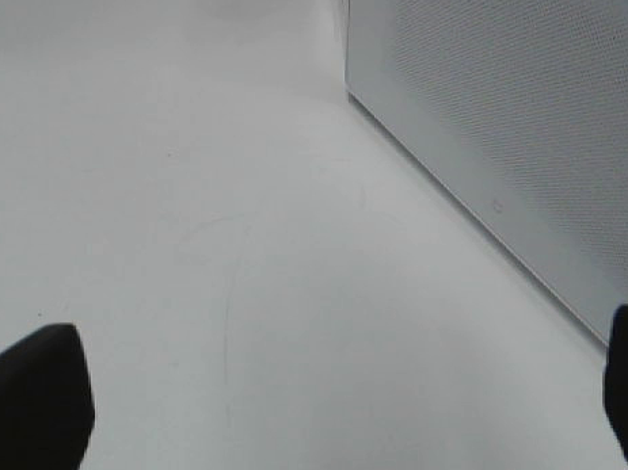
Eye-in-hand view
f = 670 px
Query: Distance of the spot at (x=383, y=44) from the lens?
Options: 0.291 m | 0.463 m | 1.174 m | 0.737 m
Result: 0.463 m
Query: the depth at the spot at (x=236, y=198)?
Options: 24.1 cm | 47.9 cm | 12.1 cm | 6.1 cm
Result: 47.9 cm
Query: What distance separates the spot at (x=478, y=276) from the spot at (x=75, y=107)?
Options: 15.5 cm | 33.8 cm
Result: 33.8 cm
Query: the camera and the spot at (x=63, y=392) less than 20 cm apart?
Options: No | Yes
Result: Yes
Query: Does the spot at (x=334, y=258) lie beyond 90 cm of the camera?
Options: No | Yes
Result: No
